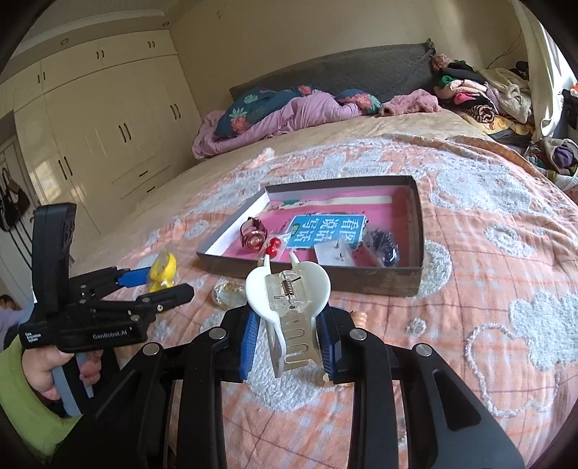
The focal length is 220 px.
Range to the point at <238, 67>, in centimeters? Around 199.0 centimeters.
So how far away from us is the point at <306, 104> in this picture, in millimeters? Around 1333 millimeters.
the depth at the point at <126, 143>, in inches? Around 68.7 inches.
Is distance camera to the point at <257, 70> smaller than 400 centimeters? Yes.
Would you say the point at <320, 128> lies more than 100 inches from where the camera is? No.
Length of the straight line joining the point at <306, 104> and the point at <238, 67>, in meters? Around 1.436 meters.
